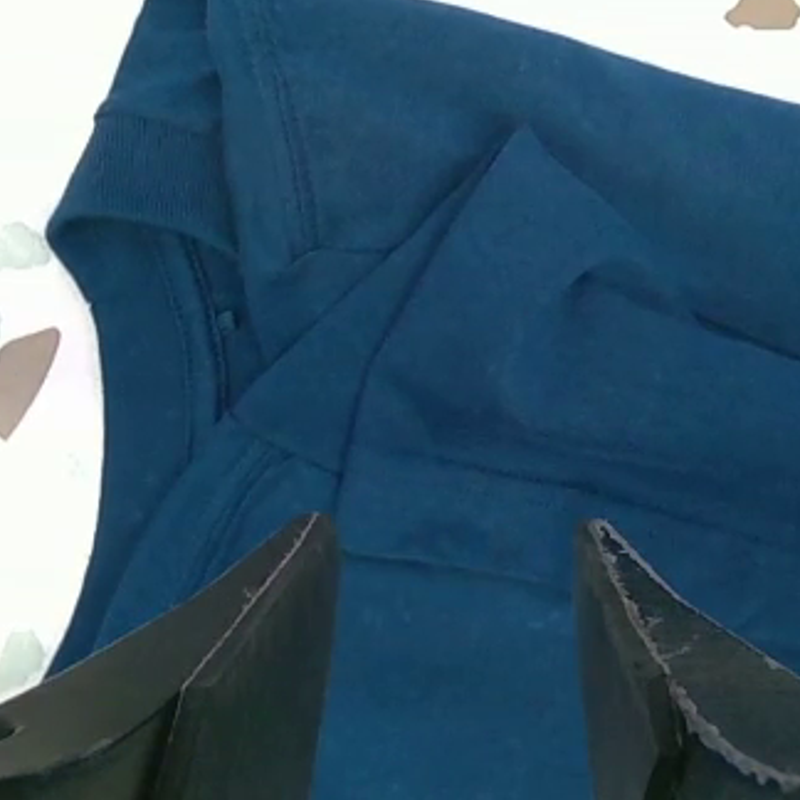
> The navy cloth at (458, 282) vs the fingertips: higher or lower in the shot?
Higher.
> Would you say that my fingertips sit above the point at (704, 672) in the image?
Yes.
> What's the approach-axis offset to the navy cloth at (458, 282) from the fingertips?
~0.078 m.
